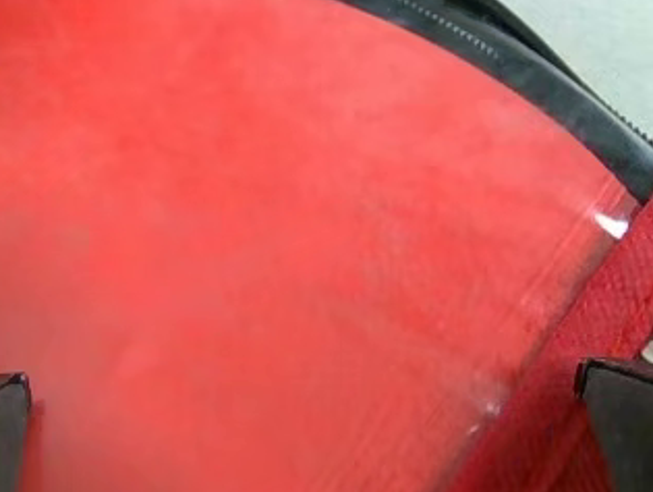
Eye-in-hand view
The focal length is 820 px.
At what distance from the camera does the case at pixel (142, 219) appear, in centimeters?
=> Roughly 12.2 cm.
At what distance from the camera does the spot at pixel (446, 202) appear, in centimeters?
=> Estimated at 13.1 cm.
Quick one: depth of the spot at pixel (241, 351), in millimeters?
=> It's 111 mm away.
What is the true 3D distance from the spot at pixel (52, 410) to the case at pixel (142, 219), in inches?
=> Around 1.3 in.
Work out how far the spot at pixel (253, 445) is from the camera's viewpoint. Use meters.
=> Its depth is about 0.104 m.
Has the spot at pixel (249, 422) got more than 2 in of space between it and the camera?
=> Yep
